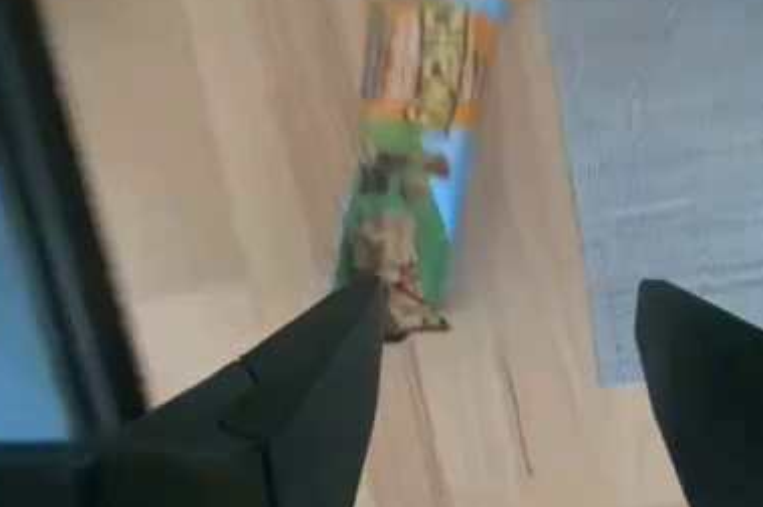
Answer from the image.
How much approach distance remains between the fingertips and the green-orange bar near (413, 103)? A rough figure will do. Roughly 0.07 m.
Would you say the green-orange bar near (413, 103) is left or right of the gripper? Left.
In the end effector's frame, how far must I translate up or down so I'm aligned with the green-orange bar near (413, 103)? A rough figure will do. 0.02 m up.
